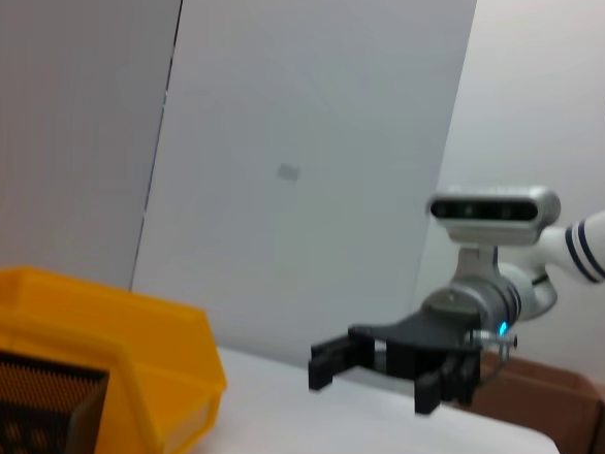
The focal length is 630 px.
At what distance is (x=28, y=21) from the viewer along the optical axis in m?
0.61

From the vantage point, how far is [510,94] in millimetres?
2733

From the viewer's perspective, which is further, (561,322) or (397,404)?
(561,322)

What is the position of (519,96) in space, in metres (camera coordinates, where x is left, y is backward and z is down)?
(-0.924, -2.723, -0.557)

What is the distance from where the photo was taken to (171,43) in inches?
35.96

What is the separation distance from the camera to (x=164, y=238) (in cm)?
93.7

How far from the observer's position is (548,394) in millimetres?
2680

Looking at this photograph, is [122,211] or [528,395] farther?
[528,395]

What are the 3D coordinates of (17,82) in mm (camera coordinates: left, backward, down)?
(277, -612, -141)

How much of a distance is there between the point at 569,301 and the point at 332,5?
2509mm

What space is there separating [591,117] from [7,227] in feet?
8.40

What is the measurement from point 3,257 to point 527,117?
247.9 centimetres

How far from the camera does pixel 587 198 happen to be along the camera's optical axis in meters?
2.70

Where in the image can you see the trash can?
(123, 333)

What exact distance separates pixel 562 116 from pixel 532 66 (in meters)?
0.24

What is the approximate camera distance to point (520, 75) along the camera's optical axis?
8.911 feet

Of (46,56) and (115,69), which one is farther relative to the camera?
(115,69)

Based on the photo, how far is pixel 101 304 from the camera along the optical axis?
0.57m
